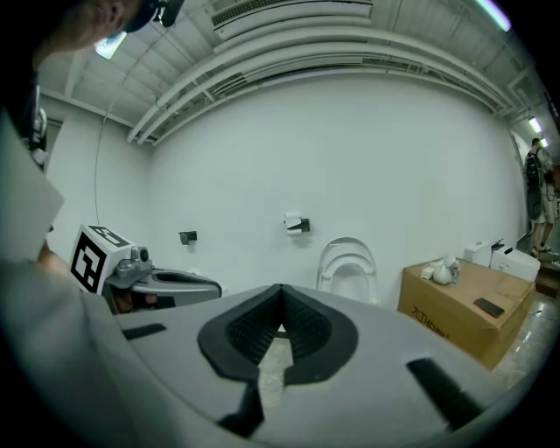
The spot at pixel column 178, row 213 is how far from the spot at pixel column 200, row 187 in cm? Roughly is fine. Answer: 46 centimetres
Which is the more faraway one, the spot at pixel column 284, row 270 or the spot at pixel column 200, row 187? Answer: the spot at pixel column 200, row 187
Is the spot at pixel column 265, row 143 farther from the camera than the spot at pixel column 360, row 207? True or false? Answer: true
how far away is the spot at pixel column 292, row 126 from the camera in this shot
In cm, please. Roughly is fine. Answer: 99 centimetres
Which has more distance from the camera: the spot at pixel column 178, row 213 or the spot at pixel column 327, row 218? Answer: the spot at pixel column 178, row 213
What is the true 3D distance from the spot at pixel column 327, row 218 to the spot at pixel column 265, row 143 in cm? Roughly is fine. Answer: 80 centimetres
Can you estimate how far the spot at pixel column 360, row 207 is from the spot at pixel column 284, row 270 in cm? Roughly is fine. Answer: 75 centimetres
